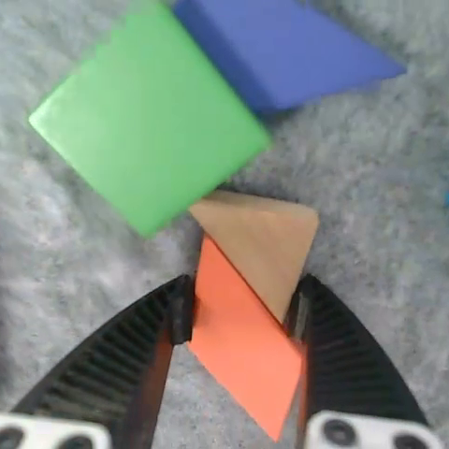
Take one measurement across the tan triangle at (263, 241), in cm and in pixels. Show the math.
Real span ≈ 2.3 cm
Edges: (234, 266), (307, 206)
Span in pixels = √((307 − 234)² + (266 − 206)²) = 94 px
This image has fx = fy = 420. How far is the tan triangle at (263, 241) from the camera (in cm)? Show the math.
Distance = focal length × real span / span in pixels = 420 × 2.3 / 94 = 10.3 cm
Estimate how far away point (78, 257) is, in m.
0.113
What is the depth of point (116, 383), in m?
0.086
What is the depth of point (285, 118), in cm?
9.7
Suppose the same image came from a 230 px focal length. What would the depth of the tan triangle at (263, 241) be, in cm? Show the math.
Distance = focal length × real span / span in pixels = 230 × 2.3 / 94 = 5.6 cm
